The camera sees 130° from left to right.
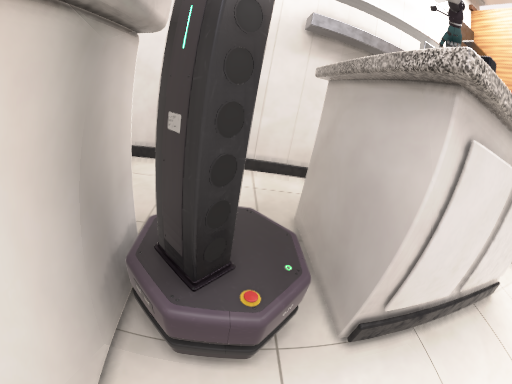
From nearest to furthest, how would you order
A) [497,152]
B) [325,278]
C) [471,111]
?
[471,111], [497,152], [325,278]

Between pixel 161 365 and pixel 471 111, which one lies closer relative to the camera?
pixel 471 111

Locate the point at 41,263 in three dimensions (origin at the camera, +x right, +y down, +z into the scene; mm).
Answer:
(-349, 116, 233)

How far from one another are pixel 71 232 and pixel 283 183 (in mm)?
1628

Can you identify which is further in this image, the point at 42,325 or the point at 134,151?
the point at 134,151

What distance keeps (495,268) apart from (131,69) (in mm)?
1662

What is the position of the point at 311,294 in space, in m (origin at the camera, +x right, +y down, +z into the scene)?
(0.222, 0.409, 0.816)

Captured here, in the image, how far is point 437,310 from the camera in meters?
0.608

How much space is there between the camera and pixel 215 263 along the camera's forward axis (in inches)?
19.42

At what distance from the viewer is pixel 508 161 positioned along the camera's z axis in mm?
373

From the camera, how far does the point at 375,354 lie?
56.1 cm

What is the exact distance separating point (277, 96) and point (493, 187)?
5.424 feet

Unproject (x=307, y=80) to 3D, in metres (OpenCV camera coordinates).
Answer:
(0.433, -0.938, 1.699)

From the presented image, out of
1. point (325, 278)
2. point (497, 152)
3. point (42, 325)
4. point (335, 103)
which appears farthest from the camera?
point (335, 103)

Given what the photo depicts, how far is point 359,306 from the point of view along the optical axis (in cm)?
56.5

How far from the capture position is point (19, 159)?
0.181m

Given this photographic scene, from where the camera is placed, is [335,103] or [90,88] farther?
[335,103]

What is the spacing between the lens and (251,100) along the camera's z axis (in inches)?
14.68

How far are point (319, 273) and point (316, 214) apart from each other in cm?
27.4

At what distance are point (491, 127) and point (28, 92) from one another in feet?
3.017

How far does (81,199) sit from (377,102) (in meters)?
0.831

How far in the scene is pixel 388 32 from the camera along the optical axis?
4.871 feet

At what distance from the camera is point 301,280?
0.548m
